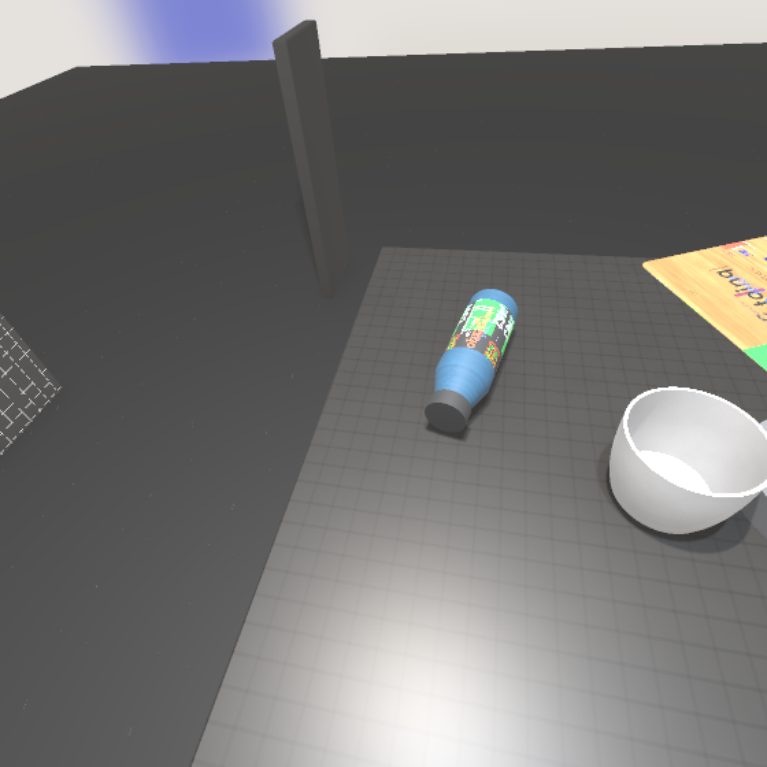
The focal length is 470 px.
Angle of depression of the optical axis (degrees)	46°
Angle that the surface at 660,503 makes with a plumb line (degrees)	4°
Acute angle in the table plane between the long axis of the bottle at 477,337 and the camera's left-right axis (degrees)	66°
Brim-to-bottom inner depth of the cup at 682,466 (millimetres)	54mm
